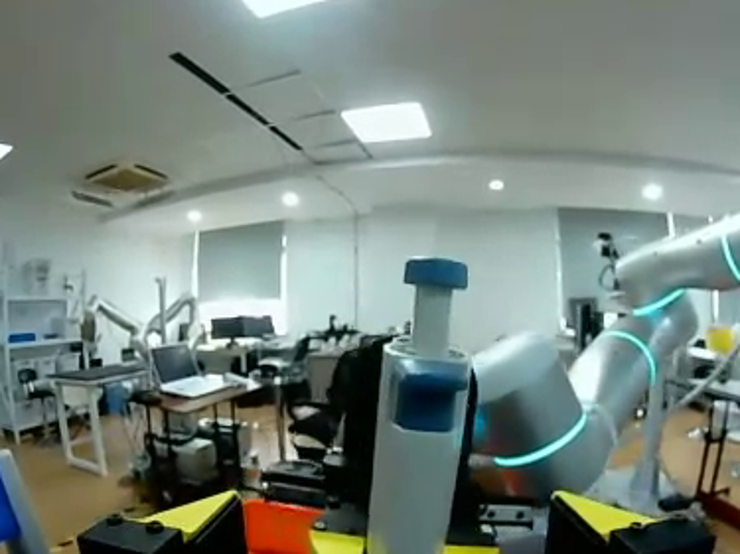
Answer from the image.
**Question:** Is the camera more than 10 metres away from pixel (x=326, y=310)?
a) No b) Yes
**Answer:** a

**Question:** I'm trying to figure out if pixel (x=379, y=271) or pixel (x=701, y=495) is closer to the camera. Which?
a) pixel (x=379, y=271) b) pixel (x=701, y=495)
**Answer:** b

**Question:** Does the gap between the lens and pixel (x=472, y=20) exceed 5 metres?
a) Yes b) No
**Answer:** b

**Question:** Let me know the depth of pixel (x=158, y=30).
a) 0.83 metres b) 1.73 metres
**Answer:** b

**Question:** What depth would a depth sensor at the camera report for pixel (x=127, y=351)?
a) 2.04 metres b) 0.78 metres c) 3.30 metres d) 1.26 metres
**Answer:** c

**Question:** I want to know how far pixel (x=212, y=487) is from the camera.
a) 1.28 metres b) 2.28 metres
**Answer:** b

